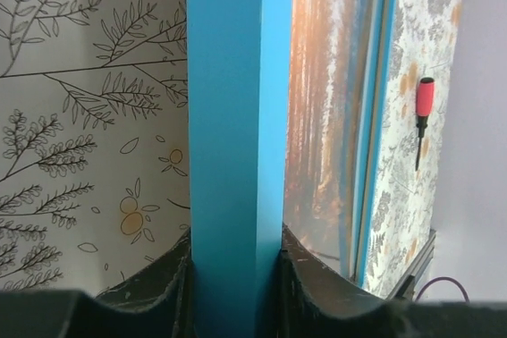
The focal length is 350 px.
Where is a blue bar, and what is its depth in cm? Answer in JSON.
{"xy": [237, 7], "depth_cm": 7.9}
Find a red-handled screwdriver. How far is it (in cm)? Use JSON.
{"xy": [424, 97], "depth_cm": 51.5}
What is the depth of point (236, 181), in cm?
8.4
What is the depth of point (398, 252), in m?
0.604
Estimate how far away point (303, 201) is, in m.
0.308
